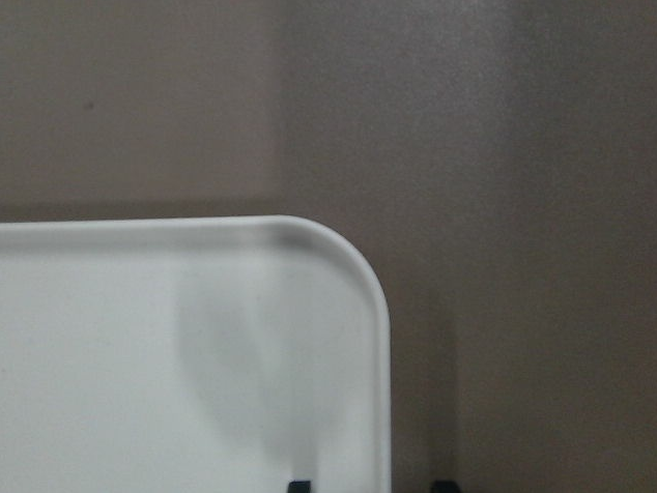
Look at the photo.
**Question:** Please tell me the depth of point <326, 392> as seen from the camera. Use m. Tell me briefly.
**Answer:** 0.161 m.

**Question:** Please tell me the depth of point <434, 91> as seen from the camera. Use m. Tell me briefly.
**Answer:** 0.154 m.

**Question:** Please tell me the depth of point <511, 392> as seen from the camera. Use m. Tell me briefly.
**Answer:** 0.151 m.

**Question:** Please tell me the depth of point <427, 380> as seen from the camera. Use m. Tell me briefly.
**Answer:** 0.156 m.

**Question:** Please tell me the depth of point <19, 372> as seen from the camera. Use m. Tell me briefly.
**Answer:** 0.181 m.

